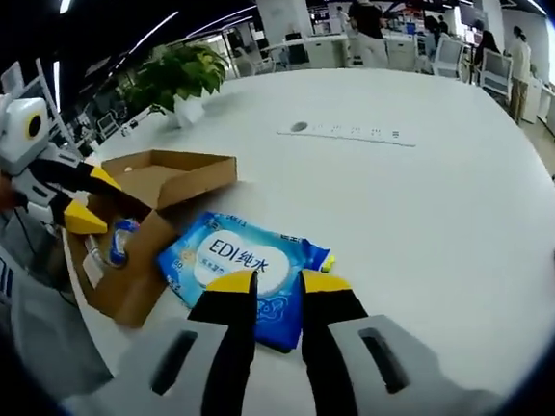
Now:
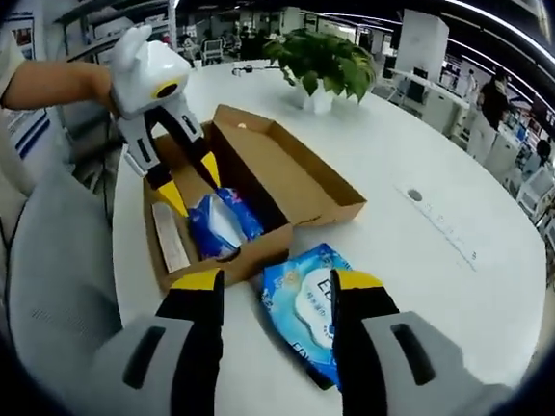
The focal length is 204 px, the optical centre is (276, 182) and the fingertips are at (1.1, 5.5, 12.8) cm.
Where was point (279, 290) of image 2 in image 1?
[182, 272]
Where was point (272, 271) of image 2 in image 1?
[164, 258]
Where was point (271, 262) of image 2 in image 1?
[159, 251]
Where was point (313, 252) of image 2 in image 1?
[198, 225]
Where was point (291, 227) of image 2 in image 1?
[156, 213]
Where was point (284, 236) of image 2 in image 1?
[158, 223]
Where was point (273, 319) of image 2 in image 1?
[184, 299]
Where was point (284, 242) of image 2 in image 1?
[163, 229]
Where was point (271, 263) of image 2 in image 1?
[159, 252]
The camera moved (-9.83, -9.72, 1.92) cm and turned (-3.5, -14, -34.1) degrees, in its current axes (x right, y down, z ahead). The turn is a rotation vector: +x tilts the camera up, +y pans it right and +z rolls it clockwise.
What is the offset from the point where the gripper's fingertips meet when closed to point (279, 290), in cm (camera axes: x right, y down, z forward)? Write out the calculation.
Match in image 1: (182, 272)
Lens distortion: too large to triangulate
Depth: about 20.8 cm
Right of the camera: about 0.4 cm
Down from the camera: about 12.3 cm
Offset = (right, down, depth) - fingertips = (0.4, 12.3, 20.8) - (1.1, 5.5, 12.8) = (-0.7, 6.8, 8.0) cm
Would the fingertips close on that exact spot? no
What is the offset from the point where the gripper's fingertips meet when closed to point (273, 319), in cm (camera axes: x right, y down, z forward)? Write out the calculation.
Match in image 1: (184, 299)
Lens distortion: too large to triangulate
Depth: about 18.2 cm
Right of the camera: about -0.4 cm
Down from the camera: about 14.7 cm
Offset = (right, down, depth) - fingertips = (-0.4, 14.7, 18.2) - (1.1, 5.5, 12.8) = (-1.5, 9.2, 5.4) cm
Would the fingertips close on that exact spot? no
